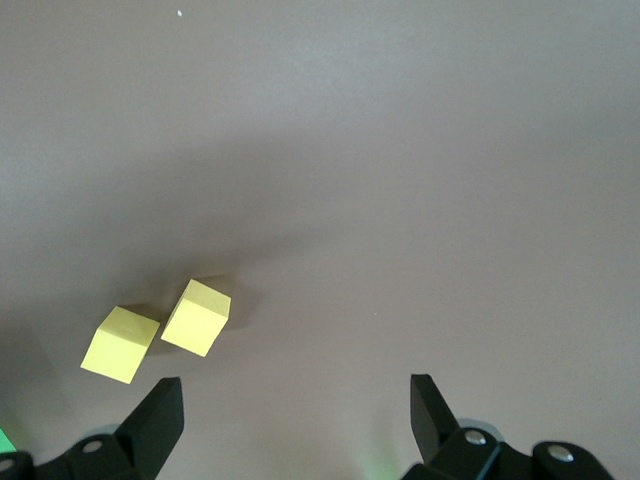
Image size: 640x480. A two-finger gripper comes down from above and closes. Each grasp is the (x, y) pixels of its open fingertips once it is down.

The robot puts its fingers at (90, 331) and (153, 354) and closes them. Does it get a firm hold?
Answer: Yes

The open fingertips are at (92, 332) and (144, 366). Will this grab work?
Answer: Yes

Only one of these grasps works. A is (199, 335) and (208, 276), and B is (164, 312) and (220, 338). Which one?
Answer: B

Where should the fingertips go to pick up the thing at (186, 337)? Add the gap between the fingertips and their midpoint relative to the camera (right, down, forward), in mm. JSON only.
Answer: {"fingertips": [[169, 303], [226, 328]], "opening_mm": 80, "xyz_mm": [-161, 98, 504]}

